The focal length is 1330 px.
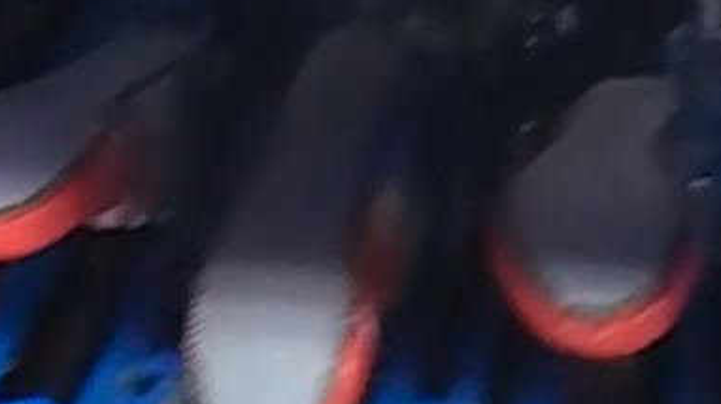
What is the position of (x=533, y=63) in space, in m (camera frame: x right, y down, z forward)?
(0.116, -0.094, 0.904)

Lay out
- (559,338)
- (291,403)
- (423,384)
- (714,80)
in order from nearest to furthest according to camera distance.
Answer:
(559,338)
(291,403)
(423,384)
(714,80)

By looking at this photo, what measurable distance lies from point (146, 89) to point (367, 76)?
12.2cm

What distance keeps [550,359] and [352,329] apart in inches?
5.20

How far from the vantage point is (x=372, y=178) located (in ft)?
2.20

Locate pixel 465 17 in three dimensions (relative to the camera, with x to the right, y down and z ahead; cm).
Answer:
(7.0, -12.3, 89.3)

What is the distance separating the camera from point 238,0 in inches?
33.80

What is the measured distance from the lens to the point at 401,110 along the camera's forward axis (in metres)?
0.71

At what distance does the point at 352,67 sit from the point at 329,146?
57 mm

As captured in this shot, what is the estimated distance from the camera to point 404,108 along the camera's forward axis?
0.72m

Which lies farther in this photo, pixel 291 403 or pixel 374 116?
pixel 374 116

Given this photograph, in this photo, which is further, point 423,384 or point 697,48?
point 697,48

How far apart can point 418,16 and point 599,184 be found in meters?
0.29

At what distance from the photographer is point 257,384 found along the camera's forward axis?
61.3cm

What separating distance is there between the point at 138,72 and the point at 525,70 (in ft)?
0.96

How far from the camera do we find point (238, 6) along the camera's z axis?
2.820ft

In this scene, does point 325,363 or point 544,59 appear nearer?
point 325,363

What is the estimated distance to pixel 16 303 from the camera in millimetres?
685

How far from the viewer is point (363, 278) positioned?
2.150 feet

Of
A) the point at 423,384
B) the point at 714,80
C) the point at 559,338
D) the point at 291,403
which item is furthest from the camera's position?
the point at 714,80

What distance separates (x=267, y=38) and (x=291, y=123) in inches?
7.96

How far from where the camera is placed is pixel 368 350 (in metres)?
0.62

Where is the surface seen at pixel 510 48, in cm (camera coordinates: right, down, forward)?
(10.1, -10.4, 90.1)
